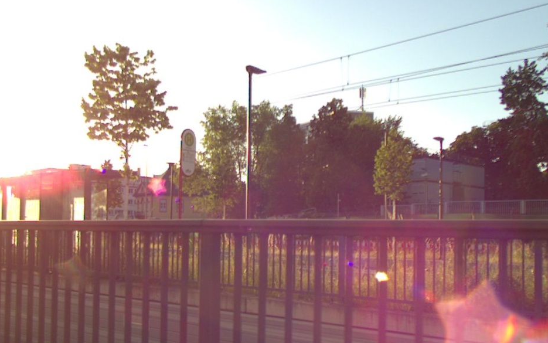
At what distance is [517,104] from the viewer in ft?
236

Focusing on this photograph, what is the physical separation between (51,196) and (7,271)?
499 centimetres

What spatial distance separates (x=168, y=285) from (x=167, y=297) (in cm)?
66

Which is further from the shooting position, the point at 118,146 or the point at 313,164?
the point at 313,164

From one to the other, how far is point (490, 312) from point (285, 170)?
70.8 meters

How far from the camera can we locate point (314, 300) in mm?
8888

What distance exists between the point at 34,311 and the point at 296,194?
223 ft

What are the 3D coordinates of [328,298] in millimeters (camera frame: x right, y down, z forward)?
(787, 1804, 8531)

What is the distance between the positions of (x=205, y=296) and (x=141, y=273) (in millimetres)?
2058

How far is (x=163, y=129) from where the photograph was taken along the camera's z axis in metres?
13.2

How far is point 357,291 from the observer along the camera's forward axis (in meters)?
8.47

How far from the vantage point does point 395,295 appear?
328 inches

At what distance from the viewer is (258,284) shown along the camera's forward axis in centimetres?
921

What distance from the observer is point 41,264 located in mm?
12870

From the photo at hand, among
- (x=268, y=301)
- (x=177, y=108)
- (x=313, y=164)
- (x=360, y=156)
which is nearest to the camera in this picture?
(x=268, y=301)

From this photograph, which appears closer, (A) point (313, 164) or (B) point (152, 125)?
(B) point (152, 125)

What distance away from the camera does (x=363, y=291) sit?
327 inches

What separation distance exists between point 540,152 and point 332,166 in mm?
30759

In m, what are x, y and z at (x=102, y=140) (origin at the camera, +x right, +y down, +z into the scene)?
(-3.92, -0.69, 13.15)

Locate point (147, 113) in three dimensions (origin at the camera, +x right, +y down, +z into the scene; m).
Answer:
(-2.78, -1.23, 12.68)

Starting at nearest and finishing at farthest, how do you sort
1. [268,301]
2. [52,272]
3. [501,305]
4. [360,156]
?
[501,305] < [268,301] < [52,272] < [360,156]

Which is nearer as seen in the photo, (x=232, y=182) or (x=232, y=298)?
(x=232, y=298)

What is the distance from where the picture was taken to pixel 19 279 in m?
12.8
